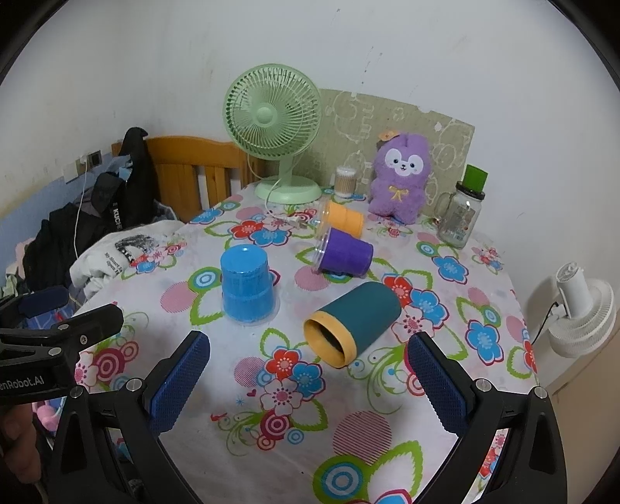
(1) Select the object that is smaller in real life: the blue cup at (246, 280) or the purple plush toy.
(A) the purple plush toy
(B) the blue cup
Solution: (B)
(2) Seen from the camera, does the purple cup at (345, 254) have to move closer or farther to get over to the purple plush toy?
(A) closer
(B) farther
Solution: (B)
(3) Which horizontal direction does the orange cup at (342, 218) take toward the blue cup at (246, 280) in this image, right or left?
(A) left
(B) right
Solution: (A)
